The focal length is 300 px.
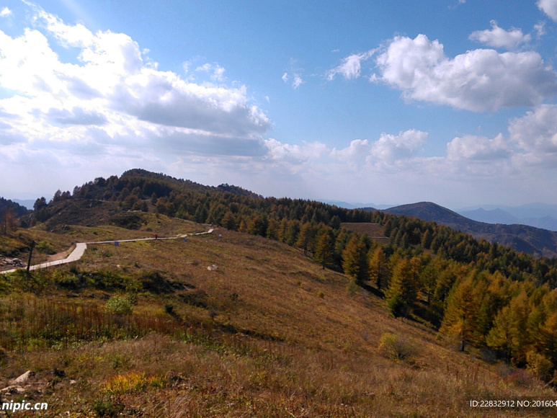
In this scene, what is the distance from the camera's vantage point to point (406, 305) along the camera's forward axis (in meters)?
53.4

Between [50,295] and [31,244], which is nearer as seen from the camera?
[50,295]

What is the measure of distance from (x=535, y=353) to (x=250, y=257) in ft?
131

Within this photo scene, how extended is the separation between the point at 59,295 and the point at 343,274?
213 ft

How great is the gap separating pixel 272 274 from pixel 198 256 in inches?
454

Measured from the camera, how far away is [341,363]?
542 inches

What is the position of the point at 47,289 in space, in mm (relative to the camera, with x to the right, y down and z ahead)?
(-14196, 4976, 17895)

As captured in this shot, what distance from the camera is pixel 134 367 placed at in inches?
332

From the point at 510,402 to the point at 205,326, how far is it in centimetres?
1390

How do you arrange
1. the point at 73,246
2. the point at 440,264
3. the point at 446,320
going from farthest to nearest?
the point at 440,264, the point at 446,320, the point at 73,246

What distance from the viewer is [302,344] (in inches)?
729

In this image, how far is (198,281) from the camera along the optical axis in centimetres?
2818

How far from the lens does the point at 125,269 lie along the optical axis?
980 inches

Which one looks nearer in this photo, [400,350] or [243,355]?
[243,355]

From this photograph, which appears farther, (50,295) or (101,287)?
(101,287)

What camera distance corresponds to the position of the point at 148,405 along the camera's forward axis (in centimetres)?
626

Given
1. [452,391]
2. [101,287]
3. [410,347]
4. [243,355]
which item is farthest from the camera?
[410,347]

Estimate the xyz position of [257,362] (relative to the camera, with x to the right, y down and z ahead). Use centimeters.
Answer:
(-79, 563, 1098)

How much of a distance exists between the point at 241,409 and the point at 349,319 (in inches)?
1131

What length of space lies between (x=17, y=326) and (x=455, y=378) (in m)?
16.6

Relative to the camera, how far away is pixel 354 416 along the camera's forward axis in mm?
7079

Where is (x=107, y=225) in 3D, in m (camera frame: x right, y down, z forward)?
(-41.93, 4.29, 71.71)

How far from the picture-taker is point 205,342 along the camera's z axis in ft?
43.4
